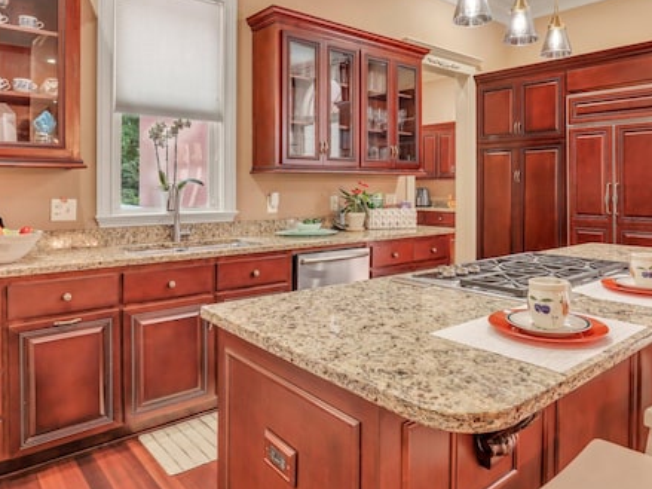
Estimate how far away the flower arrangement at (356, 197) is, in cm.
382.2
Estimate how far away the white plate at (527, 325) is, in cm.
110.9
